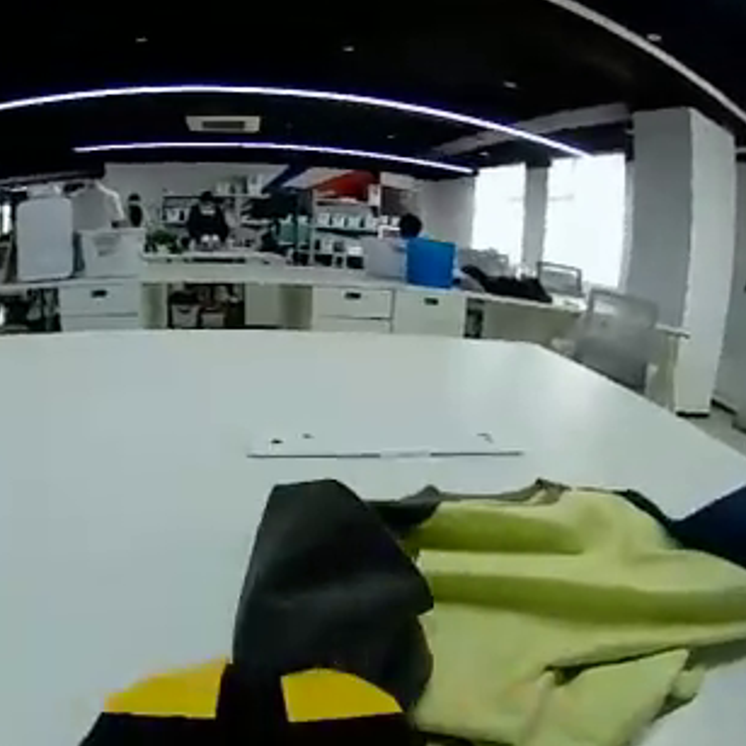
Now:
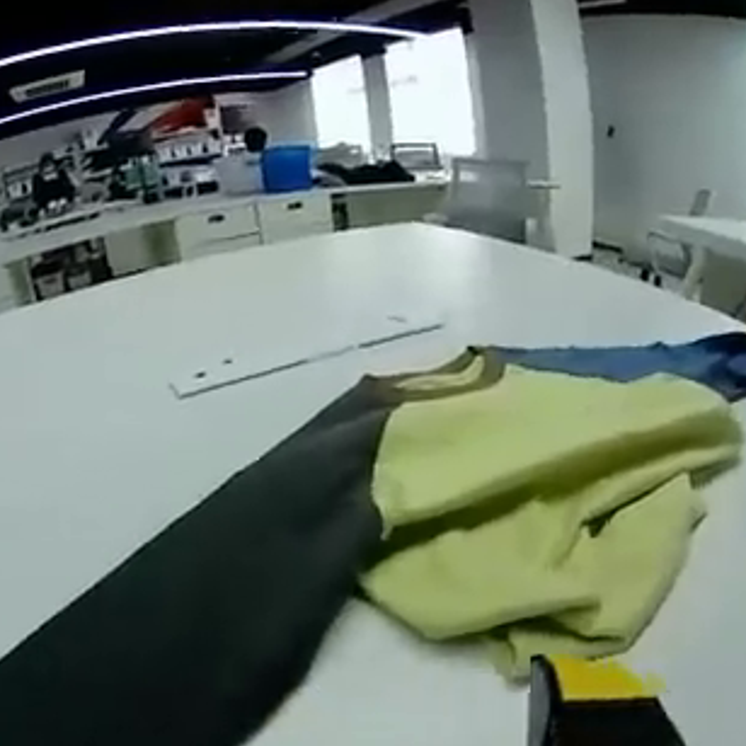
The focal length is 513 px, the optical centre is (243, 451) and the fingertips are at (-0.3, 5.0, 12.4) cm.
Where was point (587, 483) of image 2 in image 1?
[582, 633]
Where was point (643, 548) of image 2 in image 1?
[600, 711]
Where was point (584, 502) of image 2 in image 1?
[566, 648]
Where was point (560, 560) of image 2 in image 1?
[506, 695]
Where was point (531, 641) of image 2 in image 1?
out of view
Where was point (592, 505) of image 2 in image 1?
[569, 652]
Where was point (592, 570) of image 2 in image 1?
[530, 713]
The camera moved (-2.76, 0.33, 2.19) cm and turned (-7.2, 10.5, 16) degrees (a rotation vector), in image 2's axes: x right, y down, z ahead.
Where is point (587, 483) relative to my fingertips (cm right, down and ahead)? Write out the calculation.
In image 1: (582, 633)
Lens distortion: too large to triangulate
Depth ≈ 23.9 cm
Right of the camera ≈ 19.2 cm
Down from the camera ≈ 1.8 cm
Offset = (right, down, depth) − fingertips = (19.2, 1.8, 23.9) − (-0.3, 5.0, 12.4) = (19.5, -3.2, 11.5) cm
If I closed now, would that point be between the fingertips? no
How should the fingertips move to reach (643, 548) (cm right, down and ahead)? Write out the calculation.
In image 1: (600, 711)
Lens distortion: too large to triangulate
Depth ≈ 19.8 cm
Right of the camera ≈ 20.3 cm
Down from the camera ≈ 5.0 cm
Offset = (right, down, depth) − fingertips = (20.3, 5.0, 19.8) − (-0.3, 5.0, 12.4) = (20.6, 0.0, 7.4) cm
If I closed now, would that point be between the fingertips? no
